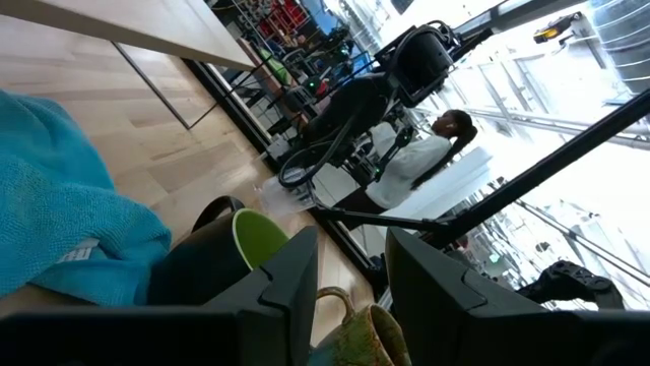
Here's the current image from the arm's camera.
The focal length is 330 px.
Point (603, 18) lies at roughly 207.8 cm from the camera.
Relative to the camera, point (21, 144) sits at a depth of 22.6 cm.
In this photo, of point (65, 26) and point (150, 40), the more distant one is point (150, 40).
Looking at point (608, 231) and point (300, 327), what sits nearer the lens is point (300, 327).
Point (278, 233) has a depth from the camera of 31.2 cm.
